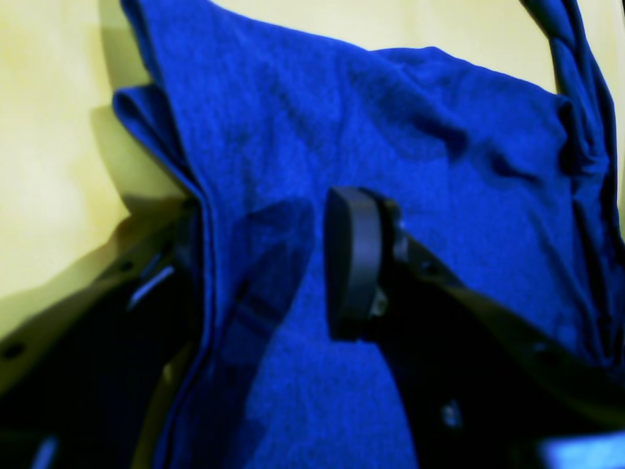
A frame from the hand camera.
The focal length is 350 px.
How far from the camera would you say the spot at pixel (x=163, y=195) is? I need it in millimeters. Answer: 99 mm
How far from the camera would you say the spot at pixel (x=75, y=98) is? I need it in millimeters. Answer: 90 mm
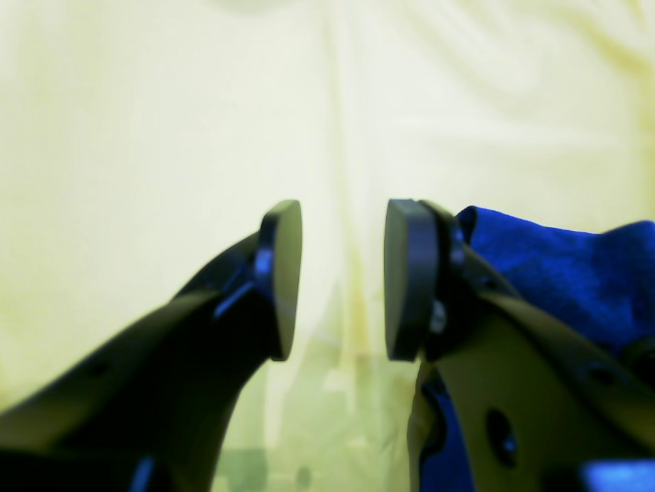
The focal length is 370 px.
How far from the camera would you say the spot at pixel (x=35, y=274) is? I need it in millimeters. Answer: 194 mm
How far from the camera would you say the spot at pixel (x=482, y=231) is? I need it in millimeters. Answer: 214 mm
